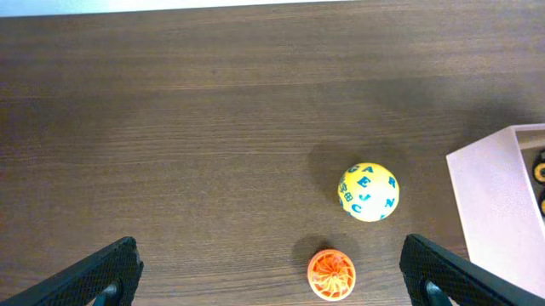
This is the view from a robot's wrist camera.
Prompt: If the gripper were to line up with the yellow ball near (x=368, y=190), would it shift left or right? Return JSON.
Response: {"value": "right"}

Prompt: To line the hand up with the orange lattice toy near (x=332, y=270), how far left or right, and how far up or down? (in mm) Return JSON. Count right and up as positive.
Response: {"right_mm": 63, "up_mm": -173}

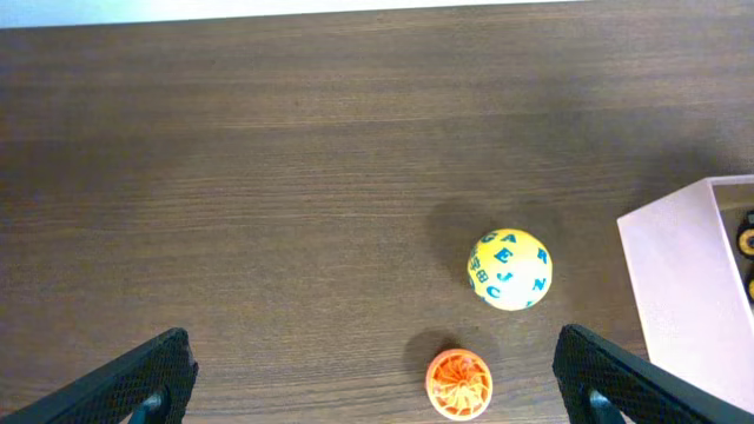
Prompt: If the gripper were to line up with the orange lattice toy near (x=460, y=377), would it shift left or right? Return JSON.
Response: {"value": "right"}

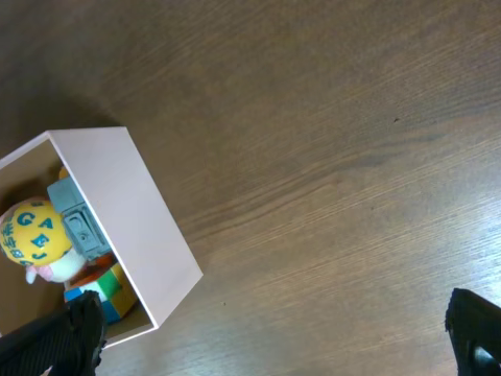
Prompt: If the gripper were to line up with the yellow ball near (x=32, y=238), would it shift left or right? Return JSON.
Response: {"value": "left"}

